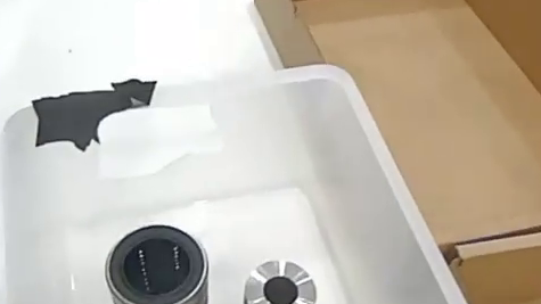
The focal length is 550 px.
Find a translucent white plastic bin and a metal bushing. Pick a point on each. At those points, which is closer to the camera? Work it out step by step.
Translucent white plastic bin: at (261, 166), depth ≈ 36.3 cm
Metal bushing: at (155, 266), depth ≈ 29.0 cm
Comparison: 29.0 < 36.3
Closer to the camera: metal bushing
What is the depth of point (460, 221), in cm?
37.2
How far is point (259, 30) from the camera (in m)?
0.484
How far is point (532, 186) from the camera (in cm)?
38.9
